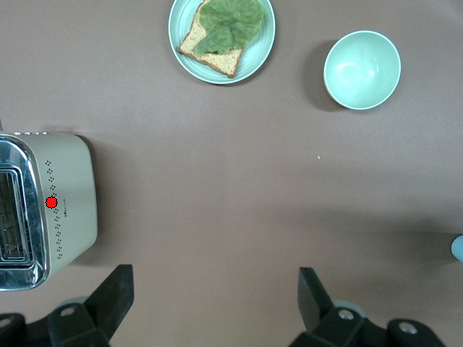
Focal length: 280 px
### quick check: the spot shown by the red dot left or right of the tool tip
left

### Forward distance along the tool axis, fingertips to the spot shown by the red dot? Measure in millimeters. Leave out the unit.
285

